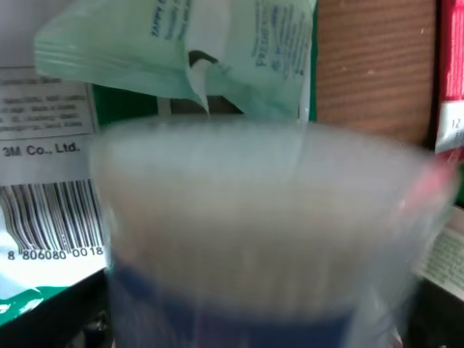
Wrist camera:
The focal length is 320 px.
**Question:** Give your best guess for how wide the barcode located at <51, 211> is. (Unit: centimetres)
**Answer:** 3.3 cm

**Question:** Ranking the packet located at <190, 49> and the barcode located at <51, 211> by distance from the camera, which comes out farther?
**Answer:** the barcode

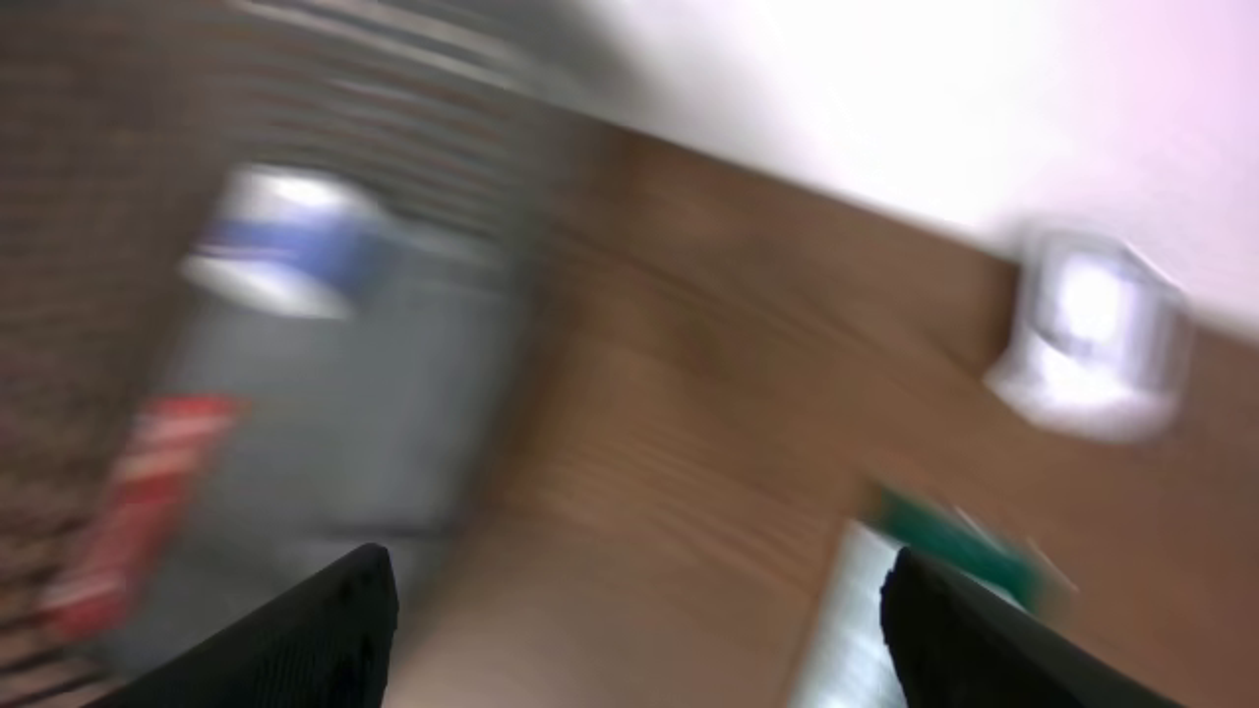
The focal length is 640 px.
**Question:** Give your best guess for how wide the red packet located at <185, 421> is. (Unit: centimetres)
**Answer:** 4.9 cm

